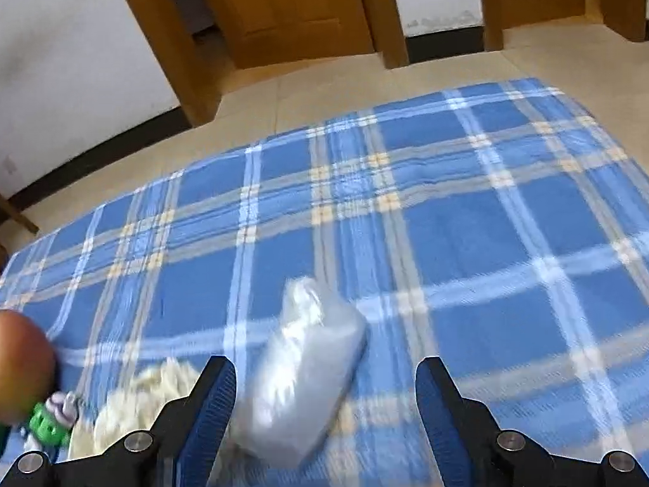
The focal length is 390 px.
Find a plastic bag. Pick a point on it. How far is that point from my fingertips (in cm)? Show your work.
Where the fingertips would meet: pixel (332, 371), depth: about 12.9 cm
Plastic bag: pixel (286, 409), depth: about 13.2 cm
Ahead = object depth - fingertip depth = 13.2 - 12.9 = 0.3 cm
Right of the fingertips: about -1.6 cm
Down from the fingertips: about 1.5 cm
Distance = sqrt(ahead^2 + right^2 + down^2) = sqrt(0.3^2 + (-1.6)^2 + 1.5^2) = 2.2 cm
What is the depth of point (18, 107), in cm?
134.1
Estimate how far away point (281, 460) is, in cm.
12.9
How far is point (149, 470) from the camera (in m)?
0.07
